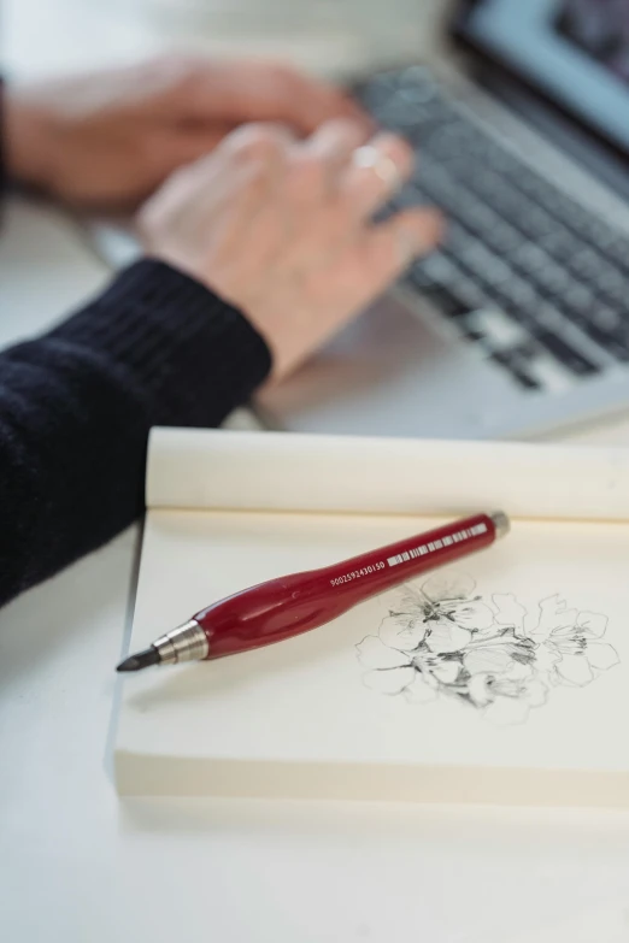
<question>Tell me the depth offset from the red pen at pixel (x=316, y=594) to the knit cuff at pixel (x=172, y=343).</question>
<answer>~8.3 cm</answer>
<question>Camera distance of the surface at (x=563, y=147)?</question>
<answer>~80.1 cm</answer>
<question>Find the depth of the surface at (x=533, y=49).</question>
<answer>~80.5 cm</answer>
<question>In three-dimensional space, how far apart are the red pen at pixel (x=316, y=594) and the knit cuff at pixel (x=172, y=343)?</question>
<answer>~13.8 cm</answer>
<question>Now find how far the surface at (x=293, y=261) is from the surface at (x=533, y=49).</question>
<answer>~21.4 cm</answer>
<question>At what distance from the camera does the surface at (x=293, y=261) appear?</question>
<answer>~68.8 cm</answer>
